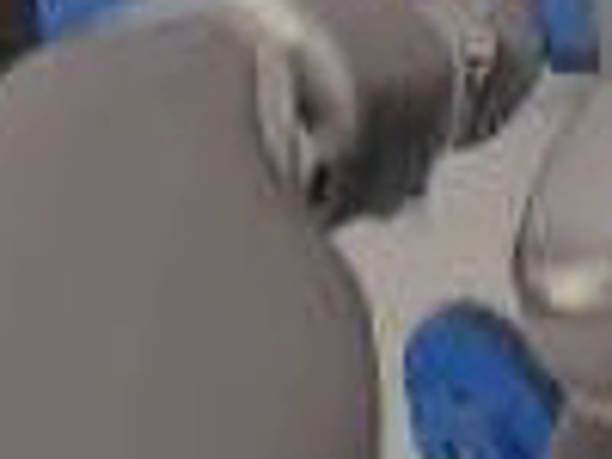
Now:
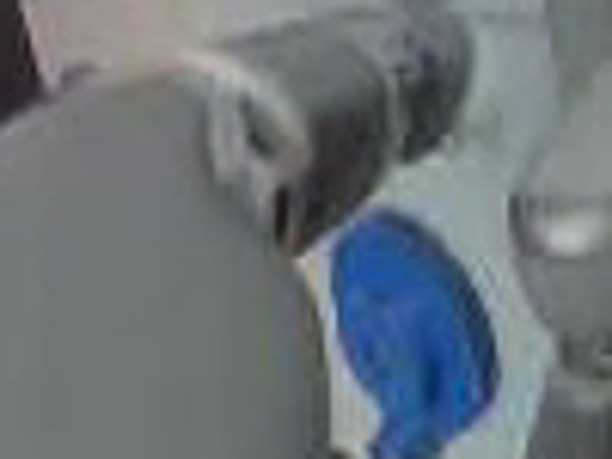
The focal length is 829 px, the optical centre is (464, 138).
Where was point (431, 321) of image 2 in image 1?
[514, 418]
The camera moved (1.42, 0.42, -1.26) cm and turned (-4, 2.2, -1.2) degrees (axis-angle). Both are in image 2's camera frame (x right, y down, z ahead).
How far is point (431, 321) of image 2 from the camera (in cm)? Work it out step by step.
Match in image 1: (514, 418)
Lens distortion: too large to triangulate
Depth by eye ≈ 22.5 cm
